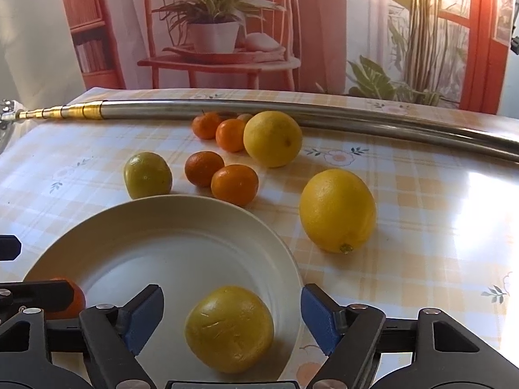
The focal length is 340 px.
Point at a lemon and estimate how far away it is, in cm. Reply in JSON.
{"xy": [230, 330], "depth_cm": 15.1}
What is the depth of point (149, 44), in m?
0.825
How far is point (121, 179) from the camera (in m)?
0.341
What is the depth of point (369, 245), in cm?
23.6
